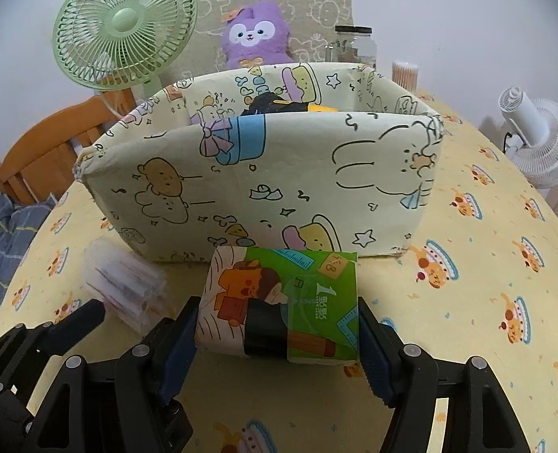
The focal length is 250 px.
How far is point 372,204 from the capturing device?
11.9 cm

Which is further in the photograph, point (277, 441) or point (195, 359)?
point (195, 359)

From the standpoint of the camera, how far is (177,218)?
0.129 m

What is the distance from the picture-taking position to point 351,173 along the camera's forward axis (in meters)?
0.106

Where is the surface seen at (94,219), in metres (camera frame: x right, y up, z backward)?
(-0.212, 0.010, -0.227)

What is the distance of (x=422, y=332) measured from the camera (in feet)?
0.380

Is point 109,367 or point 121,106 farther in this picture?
point 121,106

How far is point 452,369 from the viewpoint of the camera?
0.198ft

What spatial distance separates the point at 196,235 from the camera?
5.48 inches

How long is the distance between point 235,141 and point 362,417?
141 millimetres

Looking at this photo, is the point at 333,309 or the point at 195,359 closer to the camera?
the point at 333,309

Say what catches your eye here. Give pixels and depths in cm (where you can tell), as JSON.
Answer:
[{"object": "purple plush toy", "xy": [256, 35], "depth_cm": 36.4}, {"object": "glass jar", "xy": [355, 45]}, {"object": "white fan", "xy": [539, 139]}, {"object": "green fan", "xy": [126, 23]}, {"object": "tissue pack", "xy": [282, 307], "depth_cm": 9.8}, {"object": "counter", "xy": [499, 303]}]

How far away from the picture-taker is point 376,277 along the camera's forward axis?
0.146 meters

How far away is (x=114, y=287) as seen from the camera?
161 mm

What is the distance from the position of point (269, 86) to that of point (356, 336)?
0.214 meters

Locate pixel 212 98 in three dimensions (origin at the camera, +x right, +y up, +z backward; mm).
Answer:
(-65, 126, -213)

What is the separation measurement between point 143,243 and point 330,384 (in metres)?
0.141

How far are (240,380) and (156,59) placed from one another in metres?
0.391
